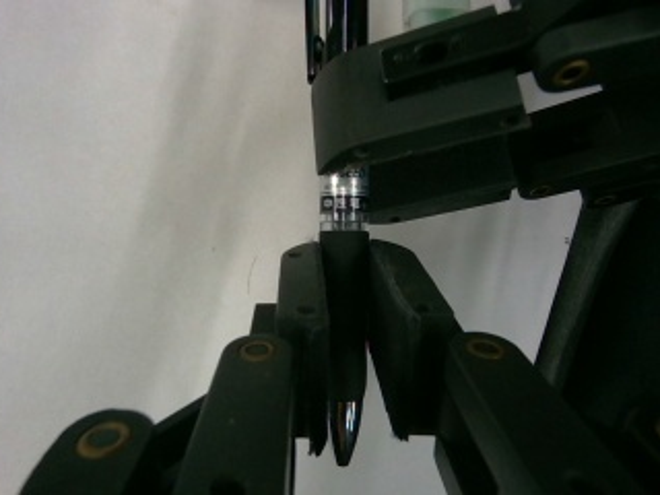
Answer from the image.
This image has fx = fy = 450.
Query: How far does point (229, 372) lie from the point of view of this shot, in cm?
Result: ~6.2cm
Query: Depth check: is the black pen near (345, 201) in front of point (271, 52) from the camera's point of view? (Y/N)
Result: Y
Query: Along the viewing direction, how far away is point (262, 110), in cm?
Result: ~17.6cm
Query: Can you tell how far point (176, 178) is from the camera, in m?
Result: ~0.169m
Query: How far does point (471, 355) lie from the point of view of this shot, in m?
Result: ~0.065m
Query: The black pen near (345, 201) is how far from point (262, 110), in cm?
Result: ~10.1cm
